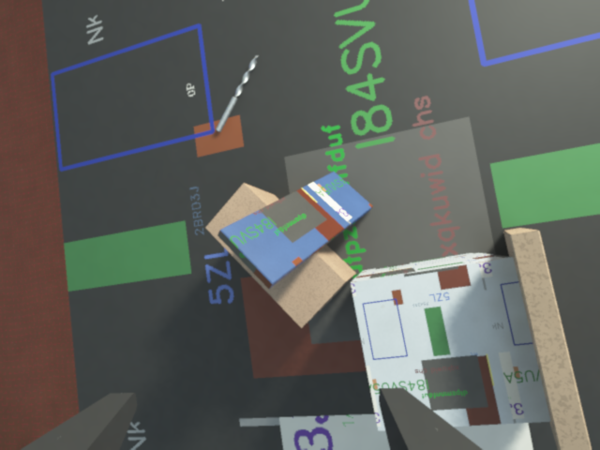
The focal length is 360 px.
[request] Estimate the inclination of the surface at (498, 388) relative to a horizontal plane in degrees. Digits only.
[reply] 0
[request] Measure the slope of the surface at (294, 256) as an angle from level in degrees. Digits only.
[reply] 57
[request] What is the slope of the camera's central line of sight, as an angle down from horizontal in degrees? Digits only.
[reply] 75
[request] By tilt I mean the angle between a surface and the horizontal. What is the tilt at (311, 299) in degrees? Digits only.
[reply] 0
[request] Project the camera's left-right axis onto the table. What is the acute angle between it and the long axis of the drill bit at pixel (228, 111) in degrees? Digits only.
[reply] 60
